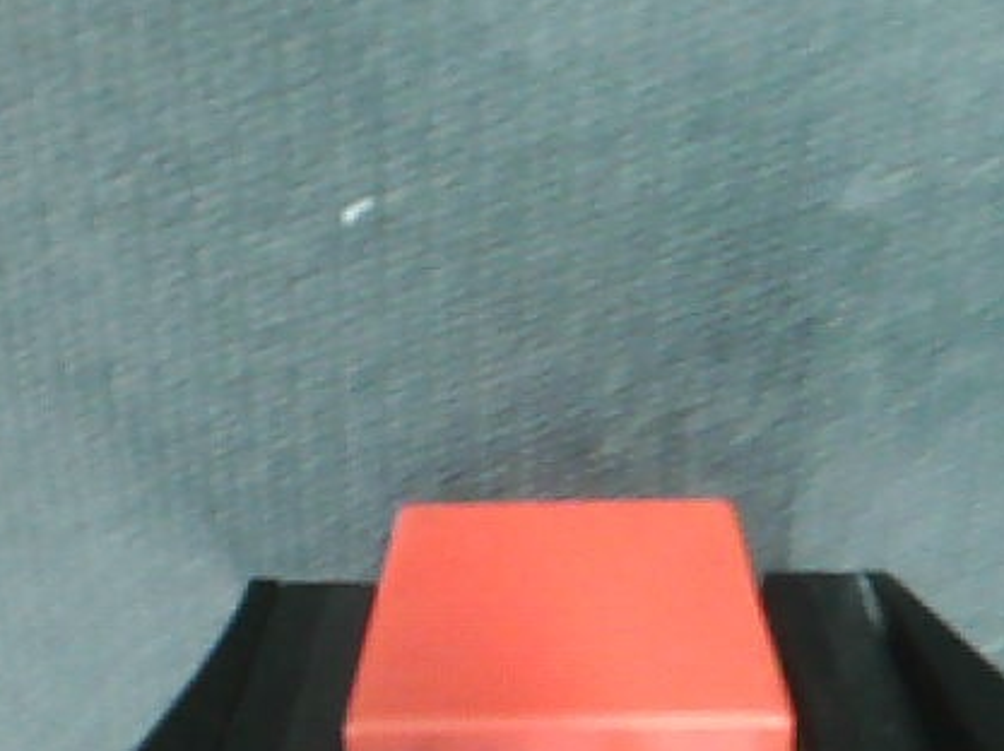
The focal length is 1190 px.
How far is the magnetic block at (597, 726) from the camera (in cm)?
9.1
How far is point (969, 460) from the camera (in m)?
0.132
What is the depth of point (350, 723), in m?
0.090
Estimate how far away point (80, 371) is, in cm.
12.3
